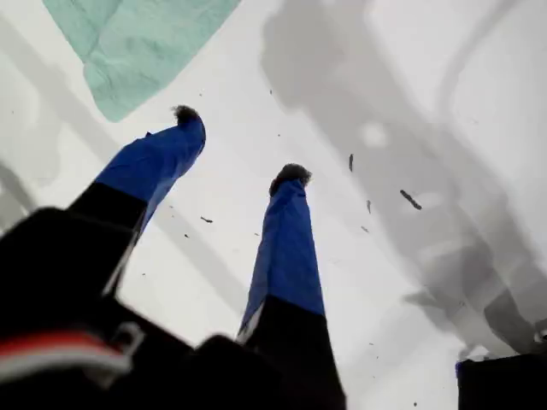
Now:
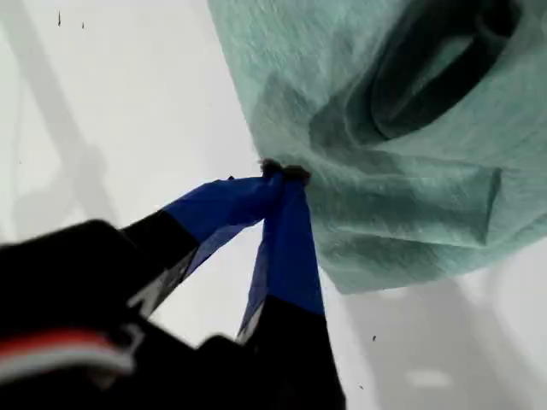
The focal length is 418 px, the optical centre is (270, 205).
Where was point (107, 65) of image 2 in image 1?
out of view
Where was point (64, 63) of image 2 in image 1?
out of view
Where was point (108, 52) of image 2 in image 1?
out of view
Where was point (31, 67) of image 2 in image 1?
out of view
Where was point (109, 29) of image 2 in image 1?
out of view
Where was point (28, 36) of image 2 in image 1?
out of view
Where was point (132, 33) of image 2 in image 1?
out of view
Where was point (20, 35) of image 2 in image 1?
out of view
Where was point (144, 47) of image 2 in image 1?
out of view
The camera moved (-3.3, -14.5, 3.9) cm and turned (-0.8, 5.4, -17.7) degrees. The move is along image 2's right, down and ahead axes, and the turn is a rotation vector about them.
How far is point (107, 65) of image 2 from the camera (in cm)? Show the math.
Match in image 1: out of view, so can't triangulate
Depth ≈ 23.7 cm
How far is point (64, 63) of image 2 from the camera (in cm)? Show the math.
Match in image 1: out of view, so can't triangulate
Depth ≈ 25.4 cm
